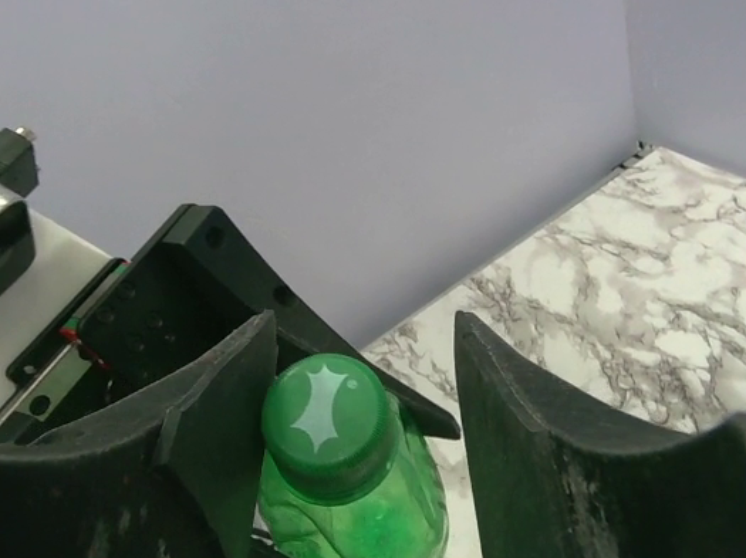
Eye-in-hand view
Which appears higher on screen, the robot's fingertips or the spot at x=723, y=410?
the robot's fingertips

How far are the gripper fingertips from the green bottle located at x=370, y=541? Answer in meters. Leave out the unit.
0.061

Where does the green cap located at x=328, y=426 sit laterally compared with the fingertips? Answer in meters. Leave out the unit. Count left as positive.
+0.006

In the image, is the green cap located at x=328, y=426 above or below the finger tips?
below

